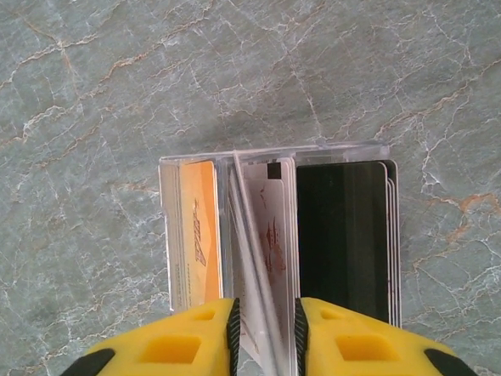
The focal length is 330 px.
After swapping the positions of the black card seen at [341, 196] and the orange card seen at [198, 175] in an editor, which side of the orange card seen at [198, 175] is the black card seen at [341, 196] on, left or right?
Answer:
left
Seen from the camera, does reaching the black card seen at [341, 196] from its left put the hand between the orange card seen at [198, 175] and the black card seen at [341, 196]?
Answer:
yes
